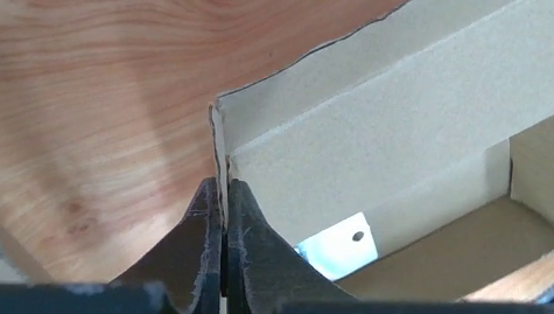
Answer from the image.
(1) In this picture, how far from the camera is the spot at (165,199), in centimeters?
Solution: Estimated at 25.2 cm.
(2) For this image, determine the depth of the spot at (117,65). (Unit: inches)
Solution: Approximately 8.6 in.
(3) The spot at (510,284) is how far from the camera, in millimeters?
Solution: 453 mm, roughly.
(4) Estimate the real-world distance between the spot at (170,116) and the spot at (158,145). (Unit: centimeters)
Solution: Roughly 1.6 cm.
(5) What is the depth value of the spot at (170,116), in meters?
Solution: Close to 0.240 m.
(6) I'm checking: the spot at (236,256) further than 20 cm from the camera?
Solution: No
